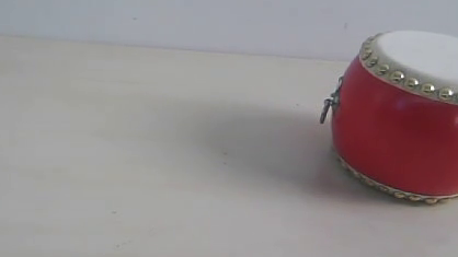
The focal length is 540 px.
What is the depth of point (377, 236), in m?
0.411
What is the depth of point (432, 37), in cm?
45.6
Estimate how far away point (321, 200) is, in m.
0.442
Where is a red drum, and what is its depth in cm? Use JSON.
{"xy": [419, 104], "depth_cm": 39.4}
